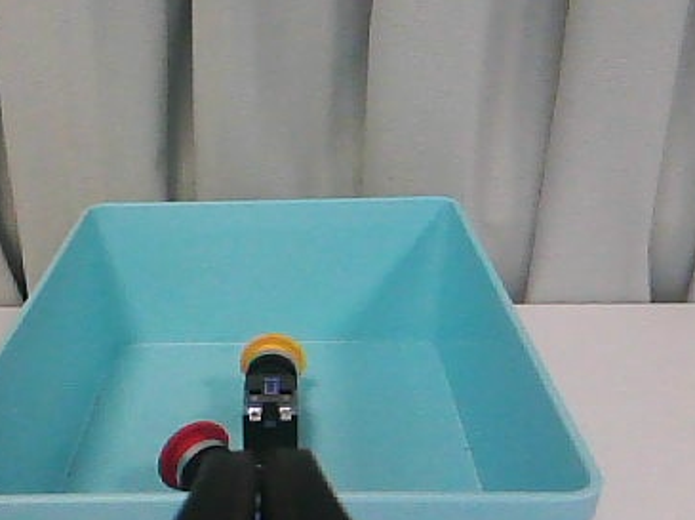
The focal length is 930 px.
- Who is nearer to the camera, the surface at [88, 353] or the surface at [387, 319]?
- Closer: the surface at [88, 353]
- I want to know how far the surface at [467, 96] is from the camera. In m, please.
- Depth: 0.609 metres.
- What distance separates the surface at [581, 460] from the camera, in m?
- Close to 0.342 metres.
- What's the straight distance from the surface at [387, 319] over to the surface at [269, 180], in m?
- Around 0.127 metres.
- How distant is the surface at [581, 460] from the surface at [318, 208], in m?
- Roughly 0.294 metres.
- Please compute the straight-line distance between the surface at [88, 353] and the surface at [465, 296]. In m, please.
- ~0.226 metres
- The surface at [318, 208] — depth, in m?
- Its depth is about 0.597 metres.
